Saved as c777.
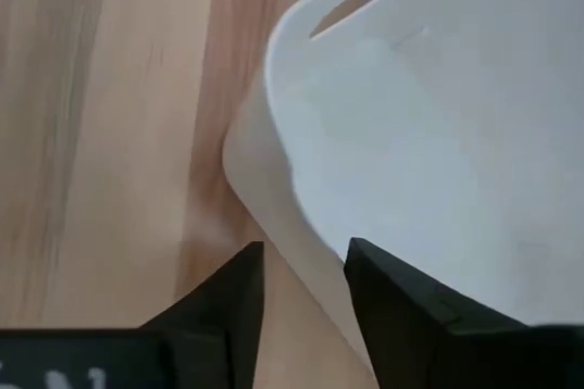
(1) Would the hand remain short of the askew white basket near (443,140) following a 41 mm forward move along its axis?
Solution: Yes
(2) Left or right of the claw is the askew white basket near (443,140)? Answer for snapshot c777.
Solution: Right
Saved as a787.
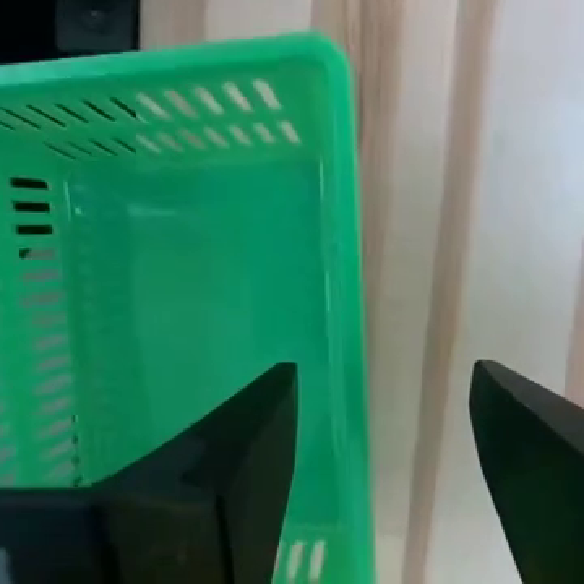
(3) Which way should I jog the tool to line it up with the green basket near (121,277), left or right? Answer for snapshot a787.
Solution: Left
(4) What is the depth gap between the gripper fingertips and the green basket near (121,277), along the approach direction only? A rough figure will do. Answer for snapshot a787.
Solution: 69 mm
